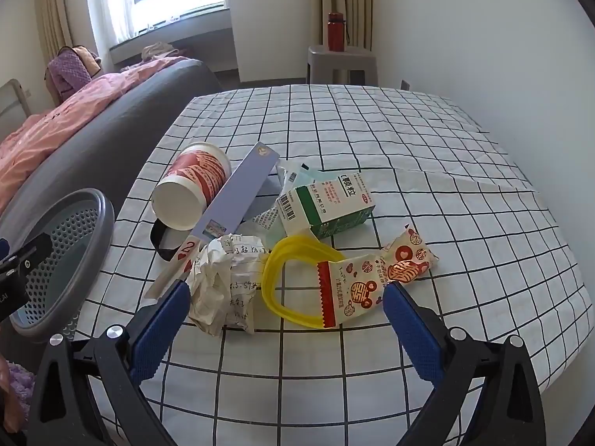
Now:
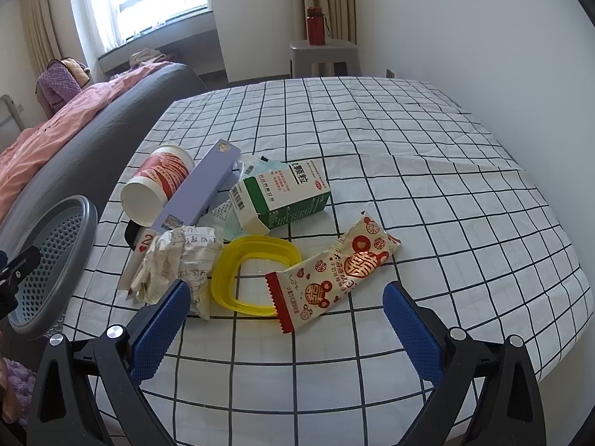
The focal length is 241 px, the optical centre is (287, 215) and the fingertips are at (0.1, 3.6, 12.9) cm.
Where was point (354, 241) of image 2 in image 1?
[398, 251]
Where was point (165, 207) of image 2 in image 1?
[206, 211]
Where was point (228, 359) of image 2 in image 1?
[275, 374]
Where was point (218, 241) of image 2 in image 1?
[267, 252]
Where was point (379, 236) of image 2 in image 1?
[421, 248]
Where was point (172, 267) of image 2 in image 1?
[222, 279]
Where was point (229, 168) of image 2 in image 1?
[268, 173]
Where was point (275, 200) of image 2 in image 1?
[327, 212]
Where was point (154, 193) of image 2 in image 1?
[193, 194]
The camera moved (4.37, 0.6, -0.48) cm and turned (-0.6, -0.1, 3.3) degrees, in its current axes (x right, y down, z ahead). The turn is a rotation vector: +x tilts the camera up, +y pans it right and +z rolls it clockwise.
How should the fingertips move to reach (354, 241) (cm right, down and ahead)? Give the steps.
Same point in image 1: (398, 251)
Lens distortion: too large to triangulate
Depth ≈ 19.9 cm
Right of the camera ≈ 5.8 cm
Down from the camera ≈ 2.2 cm
Offset = (right, down, depth) − fingertips = (5.8, 2.2, 19.9) − (0.1, 3.6, 12.9) = (5.7, -1.4, 7.0) cm
Between the fingers? no
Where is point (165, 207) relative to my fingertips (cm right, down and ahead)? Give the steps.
Same point in image 1: (206, 211)
Lens distortion: too large to triangulate
Depth ≈ 20.2 cm
Right of the camera ≈ -11.2 cm
Down from the camera ≈ -0.7 cm
Offset = (right, down, depth) − fingertips = (-11.2, -0.7, 20.2) − (0.1, 3.6, 12.9) = (-11.3, -4.3, 7.3) cm
Between the fingers? no
